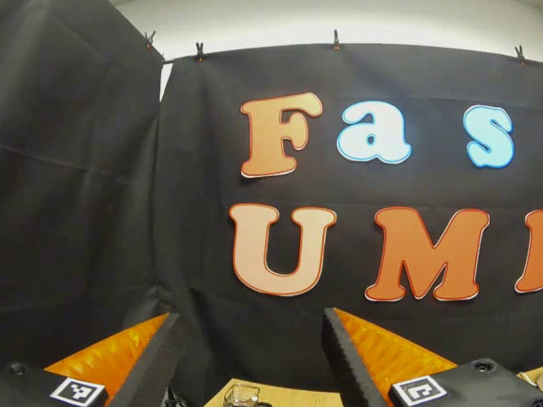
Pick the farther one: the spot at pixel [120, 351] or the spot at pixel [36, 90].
The spot at pixel [36, 90], by depth.
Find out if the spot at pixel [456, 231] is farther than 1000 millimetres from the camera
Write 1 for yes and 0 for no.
0
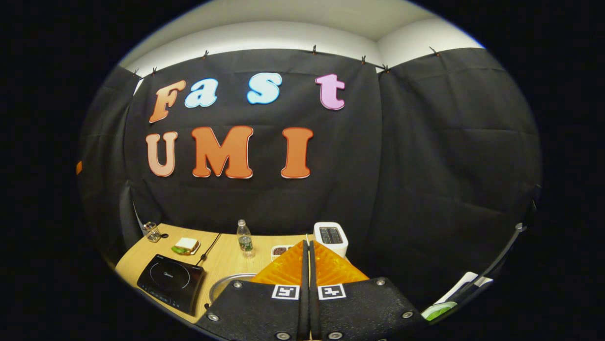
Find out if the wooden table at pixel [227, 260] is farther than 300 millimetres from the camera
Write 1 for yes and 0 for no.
1
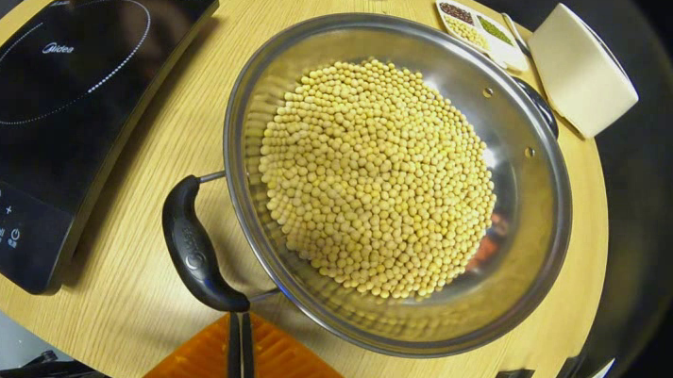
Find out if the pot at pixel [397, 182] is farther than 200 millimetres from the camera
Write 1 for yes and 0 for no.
1
